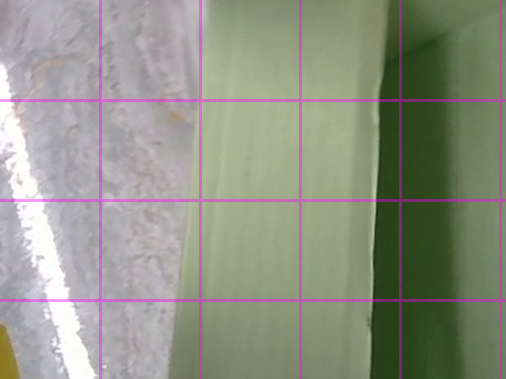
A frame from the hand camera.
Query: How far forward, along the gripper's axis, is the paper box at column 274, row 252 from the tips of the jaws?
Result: 21 mm
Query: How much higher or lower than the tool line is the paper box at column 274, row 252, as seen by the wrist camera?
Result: up: 1 mm
